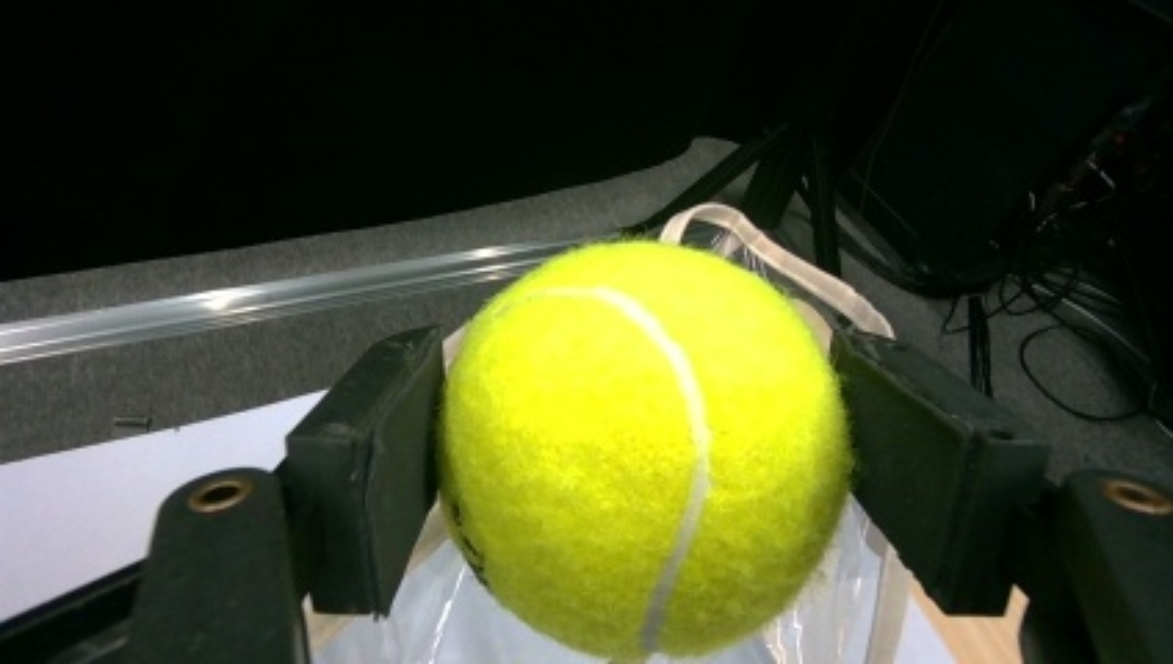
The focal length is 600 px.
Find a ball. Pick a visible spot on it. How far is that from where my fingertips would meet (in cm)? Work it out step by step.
Where the fingertips would meet: at (633, 366), depth ≈ 11.2 cm
Ball: at (643, 444), depth ≈ 7.4 cm
Forward = object depth − fingertip depth = 7.4 − 11.2 = -3.8 cm
Right of the fingertips ≈ -0.2 cm
Down from the fingertips ≈ 0.7 cm
Distance = √(forward² + right² + down²) = √((-3.8)² + (-0.2)² + 0.7²) = 3.9 cm
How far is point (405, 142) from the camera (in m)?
1.090
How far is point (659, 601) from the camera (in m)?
0.077
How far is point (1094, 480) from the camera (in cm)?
6.3
